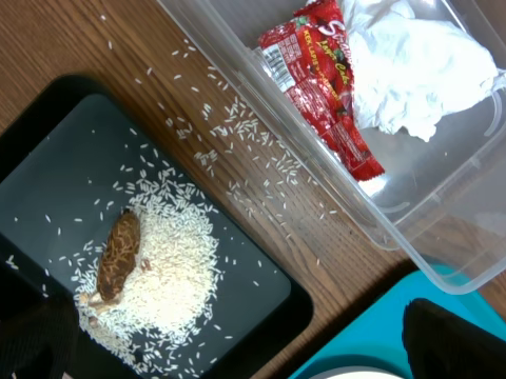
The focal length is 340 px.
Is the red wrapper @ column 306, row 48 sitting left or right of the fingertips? right
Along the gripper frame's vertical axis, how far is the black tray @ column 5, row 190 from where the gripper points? 5.1cm down
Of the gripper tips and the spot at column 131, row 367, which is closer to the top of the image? the gripper tips
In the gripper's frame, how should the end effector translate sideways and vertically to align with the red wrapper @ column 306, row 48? 4.5cm right; 5.6cm up
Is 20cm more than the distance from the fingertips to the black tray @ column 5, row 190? no
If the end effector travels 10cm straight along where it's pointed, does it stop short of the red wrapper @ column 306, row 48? yes
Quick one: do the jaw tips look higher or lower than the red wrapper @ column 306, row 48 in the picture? lower
